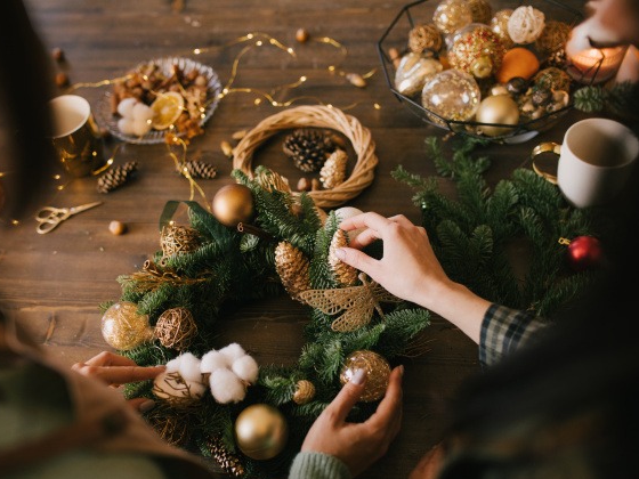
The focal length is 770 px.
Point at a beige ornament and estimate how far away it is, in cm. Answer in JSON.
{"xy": [350, 303], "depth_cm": 86.1}
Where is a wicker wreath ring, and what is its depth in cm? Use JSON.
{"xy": [316, 121], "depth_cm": 107.3}
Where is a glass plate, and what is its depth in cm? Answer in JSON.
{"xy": [166, 68], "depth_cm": 119.0}
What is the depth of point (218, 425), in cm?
83.7
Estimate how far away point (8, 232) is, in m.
1.073
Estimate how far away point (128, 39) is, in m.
1.288
